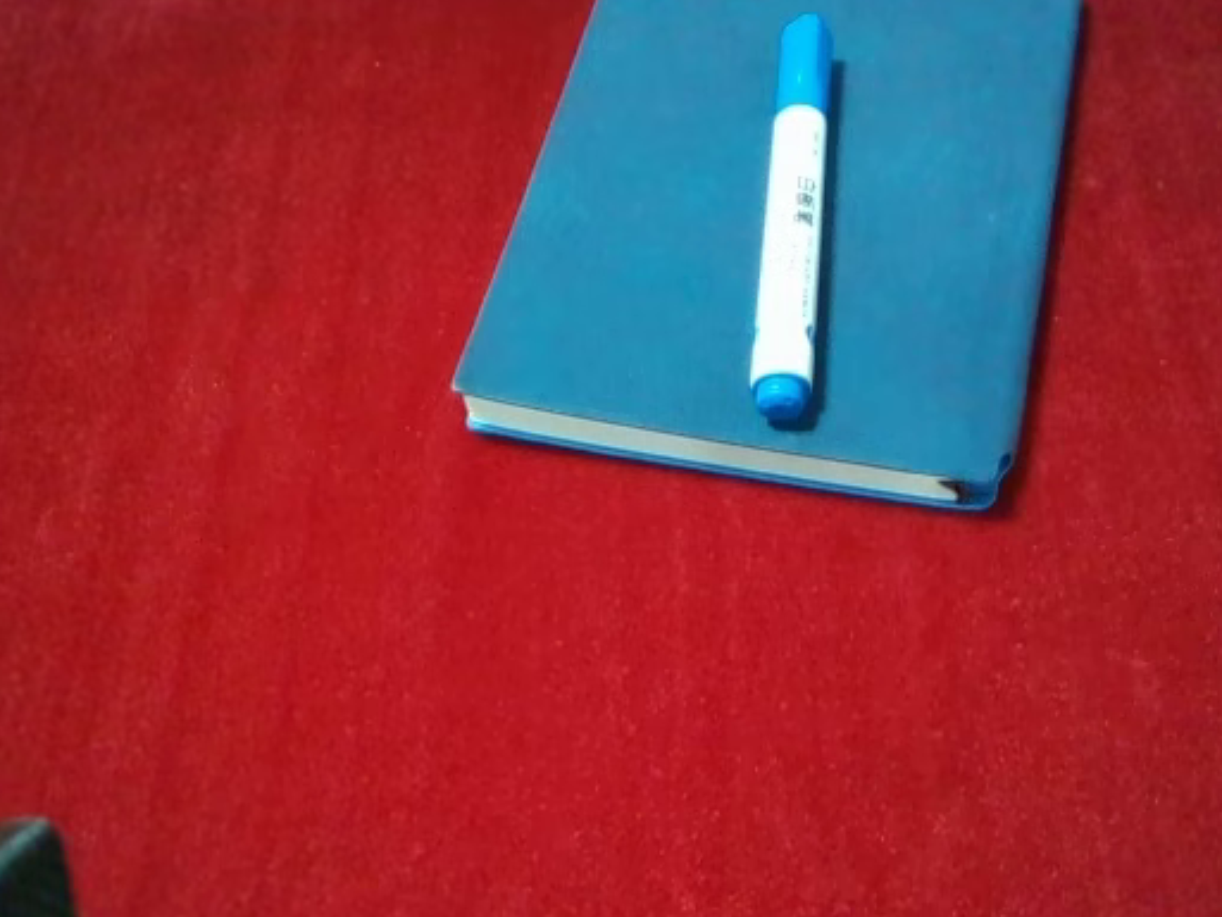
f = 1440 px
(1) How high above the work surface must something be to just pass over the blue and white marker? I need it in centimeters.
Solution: 3.4 cm
